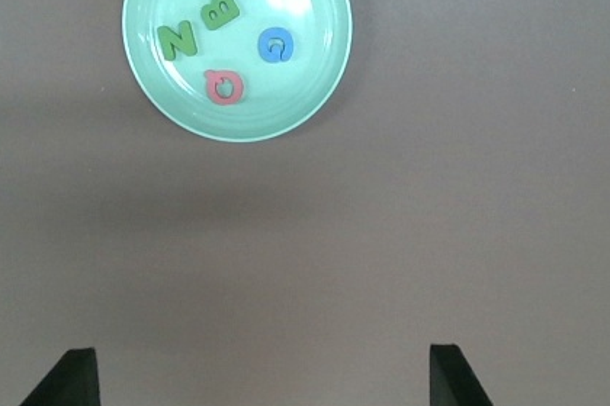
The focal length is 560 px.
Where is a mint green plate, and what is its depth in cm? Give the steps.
Pixel: (237, 18)
Opposite edges: (124, 24), (350, 24)
Apparent size = 350 − 124 = 226 px
Actual size ≈ 19.6 cm
Distance from the camera = focal length × actual size ÷ apparent size = 560 × 19.6 ÷ 226 = 48.6 cm
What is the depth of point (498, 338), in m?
0.56
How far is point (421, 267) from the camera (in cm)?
55.0
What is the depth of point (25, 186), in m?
0.54
